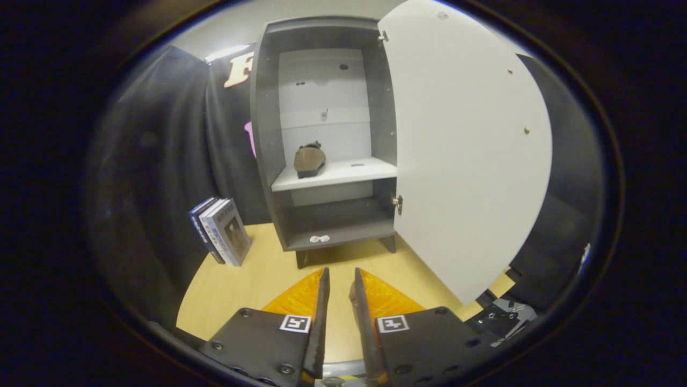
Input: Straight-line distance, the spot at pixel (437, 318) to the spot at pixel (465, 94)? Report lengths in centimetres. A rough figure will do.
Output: about 33 cm
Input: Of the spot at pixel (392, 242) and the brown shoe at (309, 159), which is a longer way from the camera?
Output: the spot at pixel (392, 242)
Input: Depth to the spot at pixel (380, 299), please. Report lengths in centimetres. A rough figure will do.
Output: about 9 cm
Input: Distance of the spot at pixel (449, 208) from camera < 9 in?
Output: no
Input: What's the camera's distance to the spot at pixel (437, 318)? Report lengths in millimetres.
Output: about 59 mm
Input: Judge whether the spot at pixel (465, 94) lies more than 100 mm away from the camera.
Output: yes
